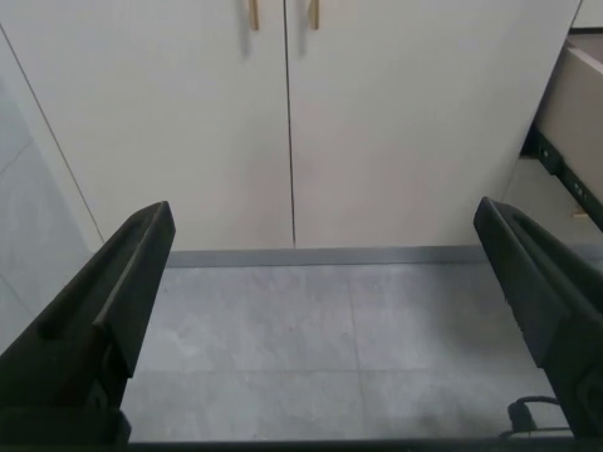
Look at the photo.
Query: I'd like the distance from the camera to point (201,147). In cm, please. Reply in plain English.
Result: Point (201,147) is at a depth of 74.3 centimetres.
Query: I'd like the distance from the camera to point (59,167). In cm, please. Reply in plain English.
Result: Point (59,167) is at a depth of 75.7 centimetres.
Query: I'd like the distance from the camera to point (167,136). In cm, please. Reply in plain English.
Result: Point (167,136) is at a depth of 72.4 centimetres.
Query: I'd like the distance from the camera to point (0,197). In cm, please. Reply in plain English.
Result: Point (0,197) is at a depth of 62.8 centimetres.
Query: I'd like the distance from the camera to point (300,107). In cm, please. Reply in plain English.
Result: Point (300,107) is at a depth of 69.4 centimetres.
